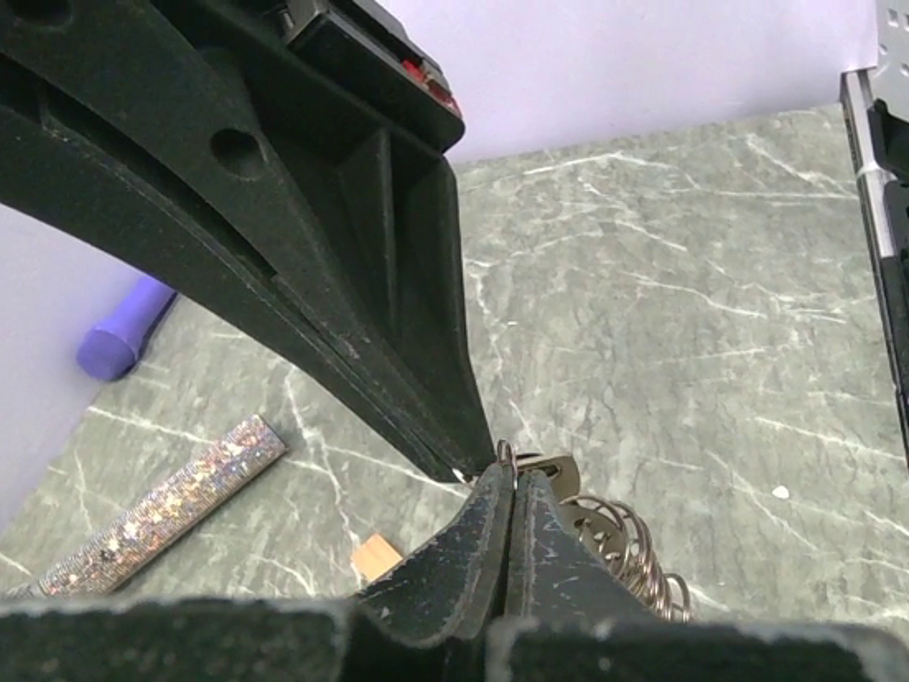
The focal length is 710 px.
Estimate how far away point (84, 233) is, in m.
0.13
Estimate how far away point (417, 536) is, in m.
0.48
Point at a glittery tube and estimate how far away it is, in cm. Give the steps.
Position in the image: (185, 498)
Edges: (135, 504), (167, 548)
Span in pixels = √((167 − 135)² + (548 − 504)²) = 54 px
True span ≈ 4.0 cm
Depth = focal length × true span ÷ span in pixels = 710 × 4.0 ÷ 54 = 52.6 cm
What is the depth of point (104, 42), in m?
0.11
